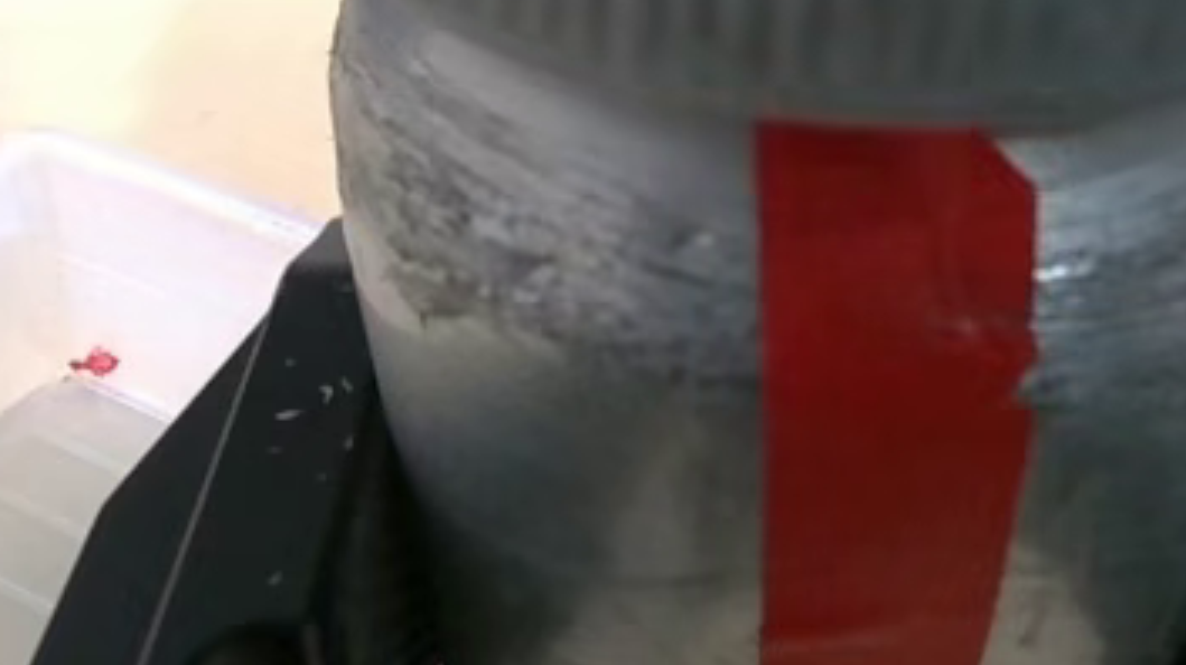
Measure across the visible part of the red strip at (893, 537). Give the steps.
True span ≈ 1.0 cm
Opposite edges: (767, 535), (1009, 539)
Span in the image = √((1009 - 767)² + (539 - 535)²) = 242 px
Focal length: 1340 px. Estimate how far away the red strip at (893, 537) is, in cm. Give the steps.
Distance = focal length × true span / span in the image = 1340 × 1.0 / 242 = 5.5 cm
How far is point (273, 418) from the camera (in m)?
0.066
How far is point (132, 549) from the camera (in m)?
0.062
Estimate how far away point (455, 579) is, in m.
0.067
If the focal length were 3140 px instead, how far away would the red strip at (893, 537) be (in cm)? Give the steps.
Distance = focal length × true span / span in the image = 3140 × 1.0 / 242 = 13.0 cm
